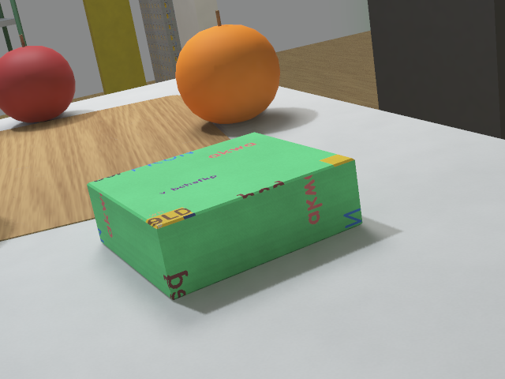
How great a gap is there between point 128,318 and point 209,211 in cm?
4.6

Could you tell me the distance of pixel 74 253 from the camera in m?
0.31

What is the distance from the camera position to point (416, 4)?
251.9 centimetres

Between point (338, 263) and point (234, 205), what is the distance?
43mm

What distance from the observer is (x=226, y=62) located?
1.468 ft

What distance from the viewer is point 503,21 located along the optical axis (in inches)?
86.72

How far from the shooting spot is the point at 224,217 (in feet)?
0.83

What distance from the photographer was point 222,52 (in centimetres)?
44.9

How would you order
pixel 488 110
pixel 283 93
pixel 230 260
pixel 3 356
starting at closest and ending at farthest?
pixel 3 356, pixel 230 260, pixel 283 93, pixel 488 110

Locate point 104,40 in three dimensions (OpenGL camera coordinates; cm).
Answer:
(-66.2, 66.6, -319.1)

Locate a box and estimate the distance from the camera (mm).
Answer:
[224,209], 253 mm

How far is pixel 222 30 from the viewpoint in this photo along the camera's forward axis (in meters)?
0.46

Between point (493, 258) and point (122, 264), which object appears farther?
point (122, 264)

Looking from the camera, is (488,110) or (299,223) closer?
(299,223)

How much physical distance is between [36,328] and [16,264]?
6.8 centimetres

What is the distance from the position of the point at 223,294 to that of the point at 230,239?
0.067ft

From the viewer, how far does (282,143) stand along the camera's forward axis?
12.38 inches

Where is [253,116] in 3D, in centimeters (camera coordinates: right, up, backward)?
(0.1, 4.9, -47.8)
